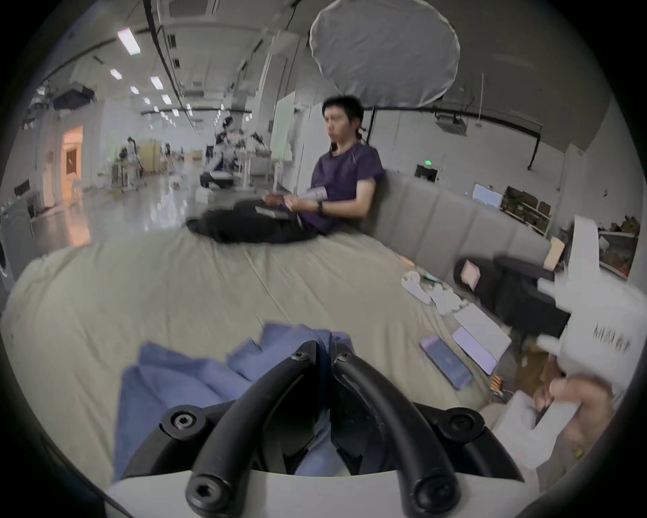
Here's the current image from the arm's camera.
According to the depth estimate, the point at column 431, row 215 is 680 mm from the camera.
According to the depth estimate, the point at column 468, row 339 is 415 mm from the camera.
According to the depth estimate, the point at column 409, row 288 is 592 mm from the camera.
